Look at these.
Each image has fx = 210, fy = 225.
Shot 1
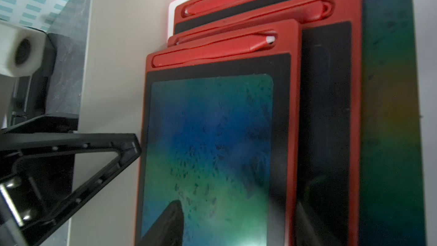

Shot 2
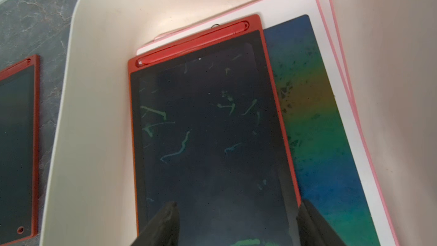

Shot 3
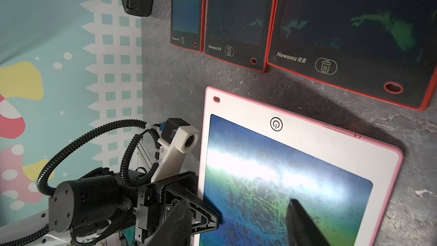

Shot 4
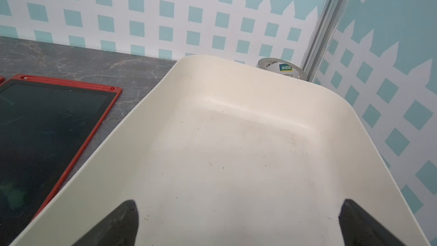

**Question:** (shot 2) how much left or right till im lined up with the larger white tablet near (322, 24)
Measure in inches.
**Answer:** right 2.7

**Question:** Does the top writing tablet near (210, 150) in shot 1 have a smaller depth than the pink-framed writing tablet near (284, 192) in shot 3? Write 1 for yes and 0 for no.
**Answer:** 1

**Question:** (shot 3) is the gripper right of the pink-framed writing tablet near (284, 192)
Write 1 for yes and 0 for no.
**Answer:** 0

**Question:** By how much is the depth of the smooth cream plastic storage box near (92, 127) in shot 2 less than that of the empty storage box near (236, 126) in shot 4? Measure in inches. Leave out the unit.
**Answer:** 5.8

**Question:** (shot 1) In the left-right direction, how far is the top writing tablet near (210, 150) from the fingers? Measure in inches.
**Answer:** left 0.8

